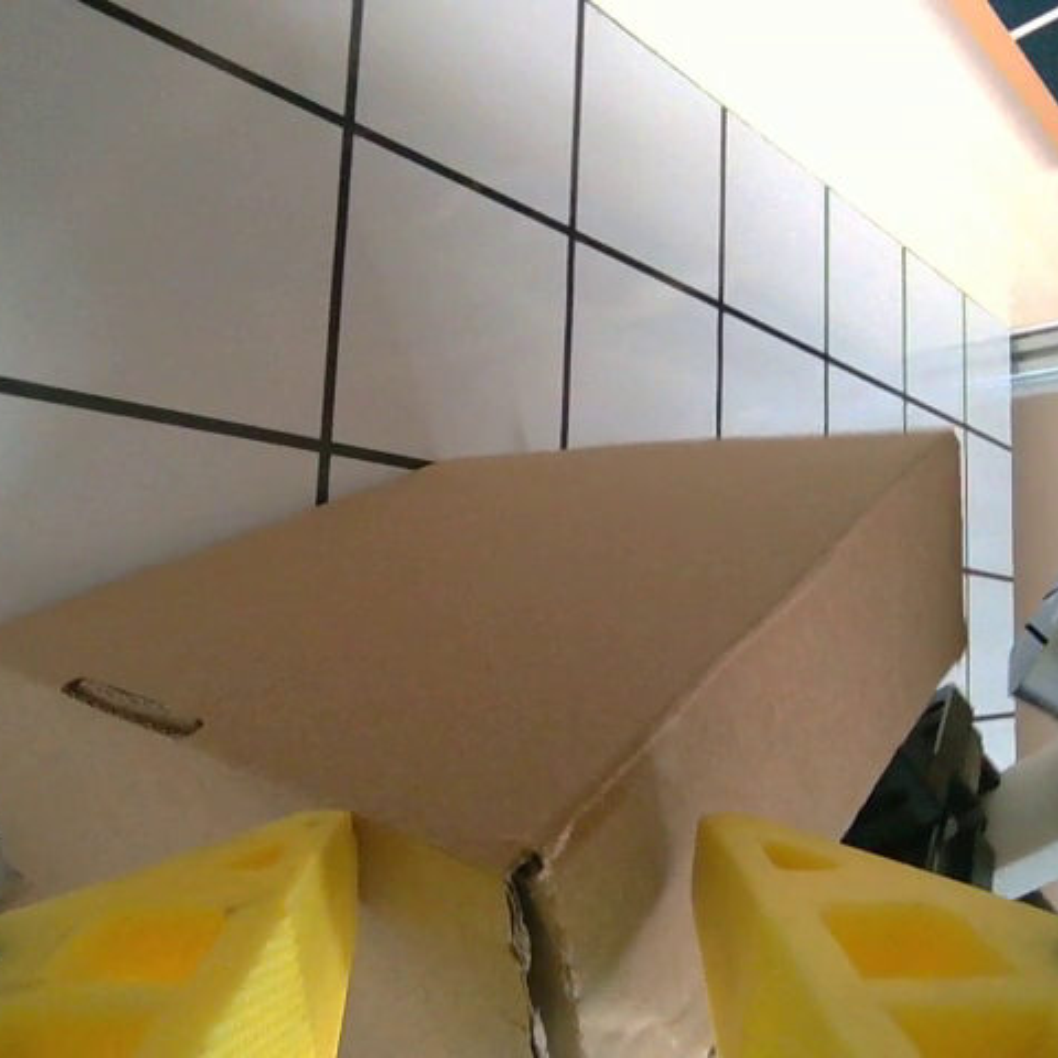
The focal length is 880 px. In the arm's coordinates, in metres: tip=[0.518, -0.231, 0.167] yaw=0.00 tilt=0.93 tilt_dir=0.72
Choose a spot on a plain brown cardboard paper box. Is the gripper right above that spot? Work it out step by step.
Plain brown cardboard paper box: pixel (536, 662)
Spot straight below the gripper: (522, 851)
Offset right in the image ≈ 0.020 m
Offset up in the image ≈ 0.019 m
Image right, in the arm's axes = (cos(yaw), sin(yaw)) = (cos(0.00), sin(0.00)) = (1.000, 0.000)
Image up, in the arm's axes = (-sin(yaw), cos(yaw)) = (0.000, 1.000)
Move = offset right × image right + offset up × image up = 0.020 × (1.000, 0.000) + 0.019 × (0.000, 1.000) = (0.020, 0.019) m
New position = tip + move = (0.518, -0.231) + (0.020, 0.019) = (0.538, -0.212) m
Length of the move = √(0.020² + 0.019²) = 0.028 m
Lined up (within 0.02 m)? 0.028 ≥ 0.02, so no
